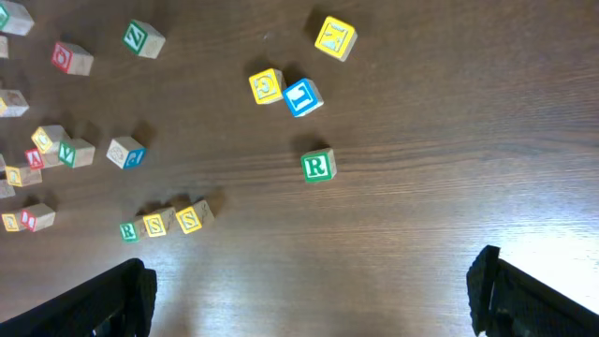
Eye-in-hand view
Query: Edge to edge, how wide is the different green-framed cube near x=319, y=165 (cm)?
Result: 3.5
